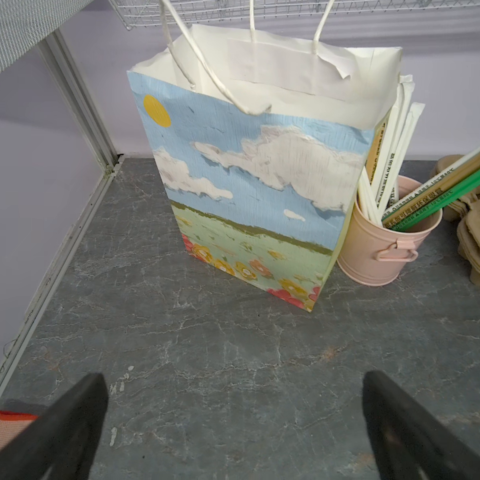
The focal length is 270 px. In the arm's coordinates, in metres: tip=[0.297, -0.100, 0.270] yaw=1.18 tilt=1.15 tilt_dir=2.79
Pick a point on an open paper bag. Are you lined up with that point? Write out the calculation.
Open paper bag: at (255, 187)
Spot straight below the gripper: (241, 446)
Offset right in the picture ≈ 0.022 m
Offset up in the picture ≈ 0.171 m
Picture right, in the arm's axes = (cos(yaw), sin(yaw)) = (cos(1.18), sin(1.18)) = (0.381, 0.925)
Picture up, in the arm's axes = (-sin(yaw), cos(yaw)) = (-0.925, 0.381)
Move = offset right · picture right + offset up · picture up = 0.022 · (0.381, 0.925) + 0.171 · (-0.925, 0.381) = (-0.150, 0.086) m
Target = tip + move = (0.297, -0.100) + (-0.150, 0.086) = (0.147, -0.014) m
Distance to move = √((-0.150)² + 0.086²) = 0.173 m
Lined up (within 0.02 m)? 0.173 ≥ 0.02, so no
